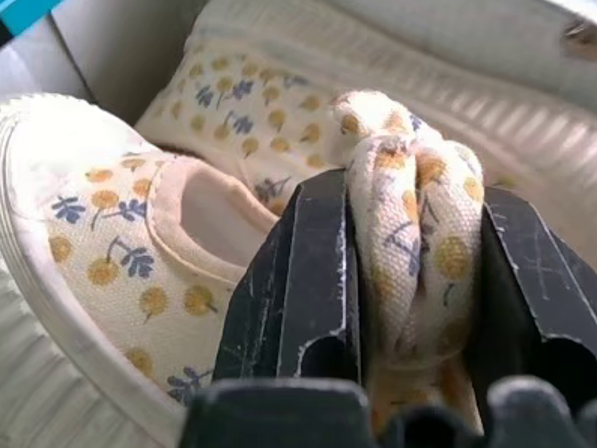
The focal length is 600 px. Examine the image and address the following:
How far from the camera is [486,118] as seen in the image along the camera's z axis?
0.140m

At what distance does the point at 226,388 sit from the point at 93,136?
0.288 feet

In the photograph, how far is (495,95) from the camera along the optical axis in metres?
0.143

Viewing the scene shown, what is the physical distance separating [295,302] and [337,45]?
116mm

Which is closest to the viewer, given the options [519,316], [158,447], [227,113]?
[519,316]

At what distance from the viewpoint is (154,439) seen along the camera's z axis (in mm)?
99

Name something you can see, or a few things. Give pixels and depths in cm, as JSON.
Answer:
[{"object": "shoes", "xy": [397, 193], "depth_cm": 7.6}]

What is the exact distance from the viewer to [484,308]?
0.241 ft

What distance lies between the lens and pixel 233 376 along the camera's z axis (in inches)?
2.48

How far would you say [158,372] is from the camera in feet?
0.344

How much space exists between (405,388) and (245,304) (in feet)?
0.081

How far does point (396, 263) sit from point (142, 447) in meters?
0.054

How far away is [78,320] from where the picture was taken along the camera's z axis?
0.103 m

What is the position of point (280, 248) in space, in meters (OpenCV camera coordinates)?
(-0.002, 0.003, 0.073)

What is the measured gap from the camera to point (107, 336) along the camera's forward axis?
105 millimetres

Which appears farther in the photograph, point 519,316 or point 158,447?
point 158,447

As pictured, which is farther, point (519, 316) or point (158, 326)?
point (158, 326)

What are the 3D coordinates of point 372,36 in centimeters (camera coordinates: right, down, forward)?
(2.1, -5.3, 16.3)
